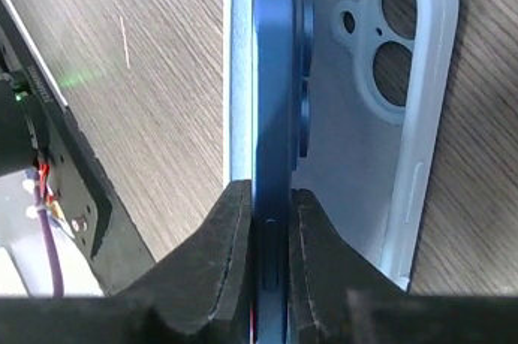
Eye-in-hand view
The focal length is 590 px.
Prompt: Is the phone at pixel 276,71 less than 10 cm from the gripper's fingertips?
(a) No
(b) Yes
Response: b

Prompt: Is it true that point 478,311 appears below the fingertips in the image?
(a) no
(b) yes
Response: b

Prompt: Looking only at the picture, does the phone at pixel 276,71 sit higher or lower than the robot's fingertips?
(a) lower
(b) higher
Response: b

